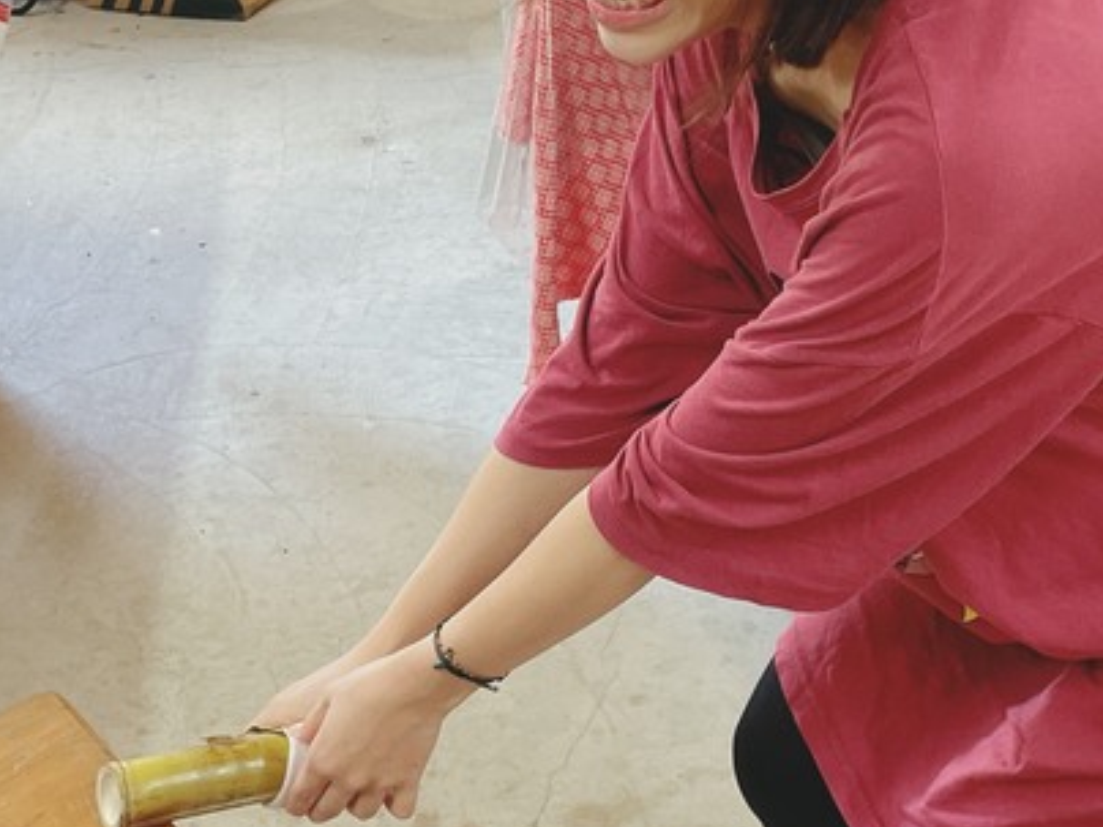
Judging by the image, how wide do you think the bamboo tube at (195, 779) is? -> The true width of the bamboo tube at (195, 779) is 0.05 meters.
